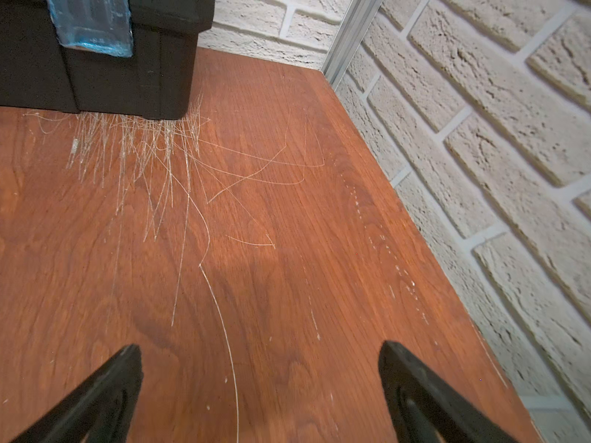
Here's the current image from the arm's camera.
* **the spot at pixel <170, 429> vs the spot at pixel <557, 371> farther:** the spot at pixel <557, 371>
* **the spot at pixel <523, 78> camera range:** 10 in
* **the spot at pixel <99, 215> observed depth:** 7 in
* **distance camera to the spot at pixel <267, 210>:** 9 in
* **the spot at pixel <219, 374> depth (from camera):** 6 in
* **Distance (the spot at pixel <523, 78>, the spot at pixel <170, 429>):** 15 in
* **lens-to-spot at pixel <111, 298> distance:** 6 in
* **3D distance between the spot at pixel <219, 374> and the spot at pixel <99, 215>:** 5 in
